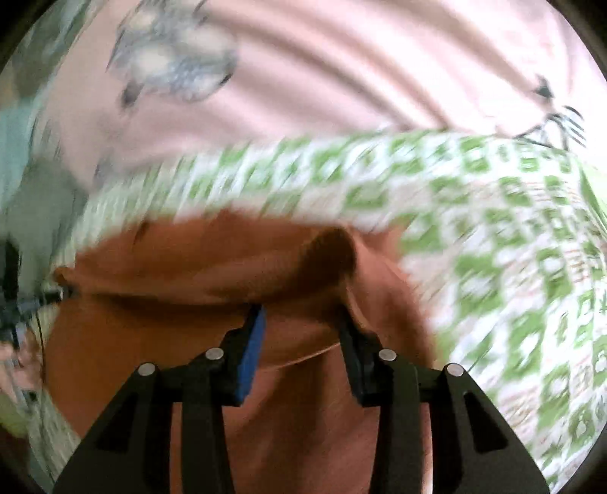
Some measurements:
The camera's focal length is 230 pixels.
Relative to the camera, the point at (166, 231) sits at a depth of 0.231 meters.
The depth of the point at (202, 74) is 0.210 meters.
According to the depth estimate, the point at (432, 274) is 0.147 meters from the camera.
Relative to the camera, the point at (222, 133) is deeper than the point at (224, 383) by 0.222 meters.
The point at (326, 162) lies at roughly 0.244 meters from the camera.
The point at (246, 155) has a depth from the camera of 0.282 meters.
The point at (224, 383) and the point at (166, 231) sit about 0.217 meters from each other.
